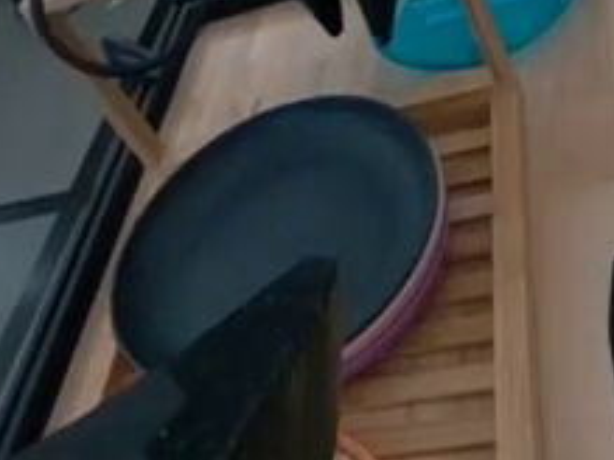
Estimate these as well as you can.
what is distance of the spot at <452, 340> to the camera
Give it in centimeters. The depth is 44.7 centimeters.
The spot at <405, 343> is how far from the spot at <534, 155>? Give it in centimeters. 13.8 centimeters
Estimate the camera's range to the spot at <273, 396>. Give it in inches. It's 2.9 inches away.
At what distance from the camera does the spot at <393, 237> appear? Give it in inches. 18.7 inches.
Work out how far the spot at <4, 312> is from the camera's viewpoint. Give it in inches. About 88.9 inches.
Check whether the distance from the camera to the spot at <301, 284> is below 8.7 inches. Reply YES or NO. YES
